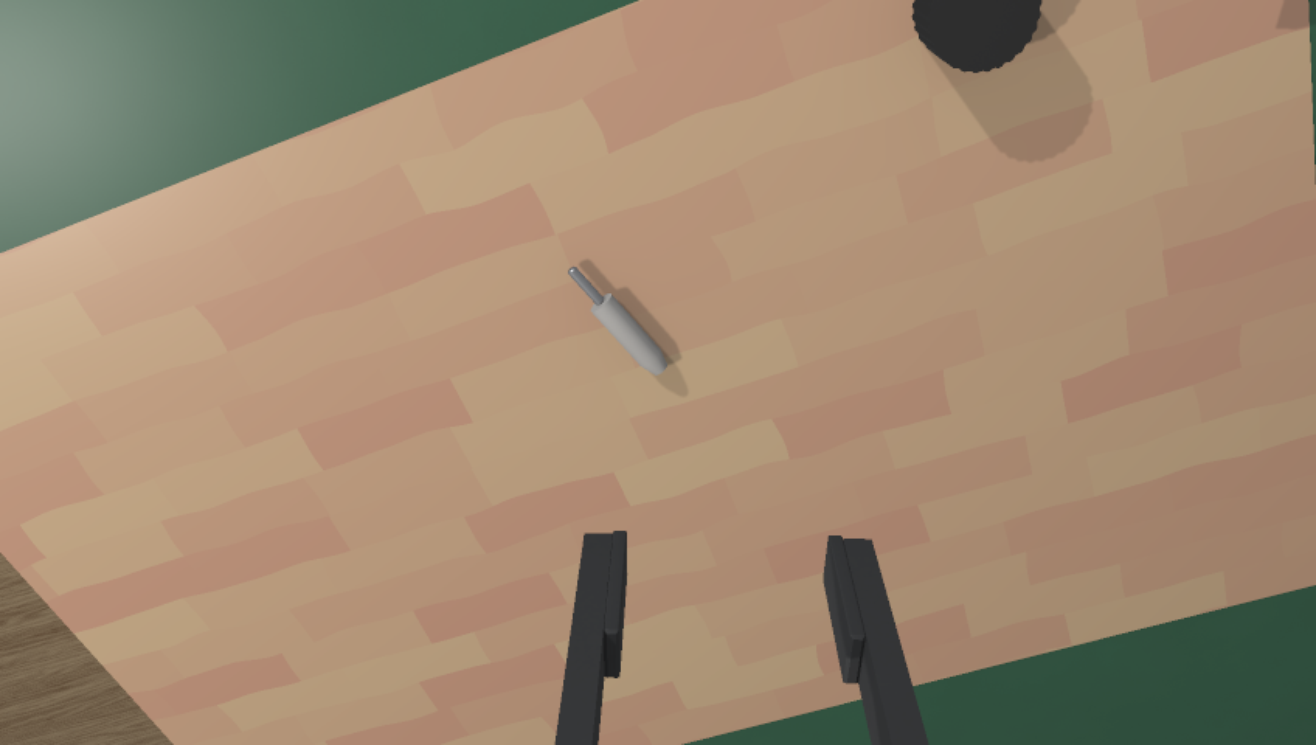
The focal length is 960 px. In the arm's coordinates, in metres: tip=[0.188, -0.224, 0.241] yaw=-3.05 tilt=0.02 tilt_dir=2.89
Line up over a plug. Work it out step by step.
Plug: at (623, 326)
Where the gripper would land: (689, 162)
Offset right in the image ≈ -0.025 m
Offset up in the image ≈ -0.063 m
Image right, in the arm's axes = (cos(yaw), sin(yaw)) = (cos(-3.05), sin(-3.05)) = (-0.996, -0.091)
Image up, in the arm's axes = (-sin(yaw), cos(yaw)) = (0.091, -0.996)
Move = offset right · image right + offset up · image up = -0.025 · (-0.996, -0.091) + (-0.063) · (0.091, -0.996) = (0.019, 0.065) m
Goal = tip + move = (0.188, -0.224) + (0.019, 0.065) = (0.207, -0.159) m
Distance to move = √(0.019² + 0.065²) = 0.068 m
Lined up before the move (within 0.02 m)? 0.068 ≥ 0.02, so no
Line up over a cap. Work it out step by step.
Cap: at (976, 30)
Where the gripper would land: (689, 162)
Offset right in the image ≈ 0.090 m
Offset up in the image ≈ 0.051 m
Image right, in the arm's axes = (cos(yaw), sin(yaw)) = (cos(-3.05), sin(-3.05)) = (-0.996, -0.091)
Image up, in the arm's axes = (-sin(yaw), cos(yaw)) = (0.091, -0.996)
Move = offset right · image right + offset up · image up = 0.090 · (-0.996, -0.091) + 0.051 · (0.091, -0.996) = (-0.085, -0.059) m
Goal = tip + move = (0.188, -0.224) + (-0.085, -0.059) = (0.103, -0.283) m
Distance to move = √((-0.085)² + (-0.059)²) = 0.103 m
Lined up before the move (within 0.02 m)? 0.103 ≥ 0.02, so no
